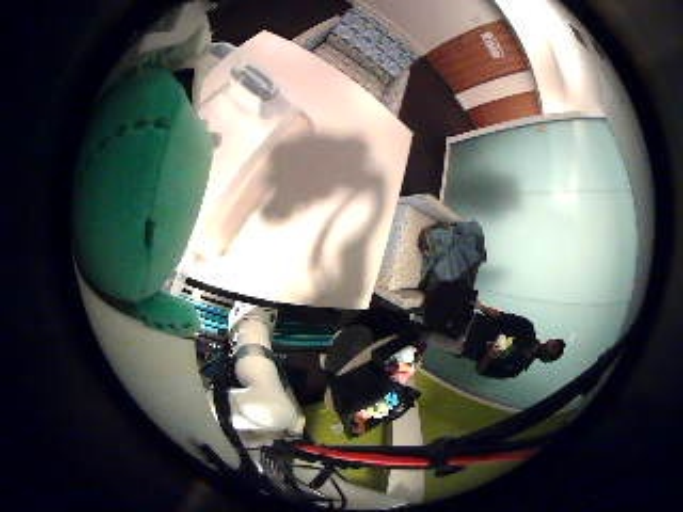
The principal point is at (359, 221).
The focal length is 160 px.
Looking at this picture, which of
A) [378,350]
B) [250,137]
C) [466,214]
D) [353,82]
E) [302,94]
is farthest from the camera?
[466,214]

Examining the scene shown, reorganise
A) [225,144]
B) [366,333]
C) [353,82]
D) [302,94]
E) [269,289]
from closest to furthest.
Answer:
[225,144] → [269,289] → [302,94] → [353,82] → [366,333]

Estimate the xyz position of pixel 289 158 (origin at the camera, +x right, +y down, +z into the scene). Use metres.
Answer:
(-0.201, -0.162, 0.402)

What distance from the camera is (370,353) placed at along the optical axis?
0.92 meters

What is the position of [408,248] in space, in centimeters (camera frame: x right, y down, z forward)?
(34.7, 23.0, 116.2)

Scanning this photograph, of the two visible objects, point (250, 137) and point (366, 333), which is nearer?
point (250, 137)

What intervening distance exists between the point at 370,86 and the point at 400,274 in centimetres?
142.5

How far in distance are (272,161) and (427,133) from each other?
8.420ft

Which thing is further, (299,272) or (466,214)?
(466,214)

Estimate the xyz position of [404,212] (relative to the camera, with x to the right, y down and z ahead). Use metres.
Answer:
(0.317, -0.042, 1.182)

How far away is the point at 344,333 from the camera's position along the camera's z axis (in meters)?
1.32

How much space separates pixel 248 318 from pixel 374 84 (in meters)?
1.55

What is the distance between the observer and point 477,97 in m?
2.84

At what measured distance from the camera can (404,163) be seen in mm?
668

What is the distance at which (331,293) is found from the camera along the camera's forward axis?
475 millimetres

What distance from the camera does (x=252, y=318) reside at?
13.83 inches

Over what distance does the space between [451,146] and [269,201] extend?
3003 mm

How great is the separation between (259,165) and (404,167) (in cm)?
55.2

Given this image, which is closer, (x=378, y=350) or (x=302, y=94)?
(x=302, y=94)

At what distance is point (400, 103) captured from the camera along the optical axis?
92.5 centimetres

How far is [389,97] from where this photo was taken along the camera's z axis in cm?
98.6

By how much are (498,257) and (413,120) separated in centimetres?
212.3

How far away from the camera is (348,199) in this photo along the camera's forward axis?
1.684 ft
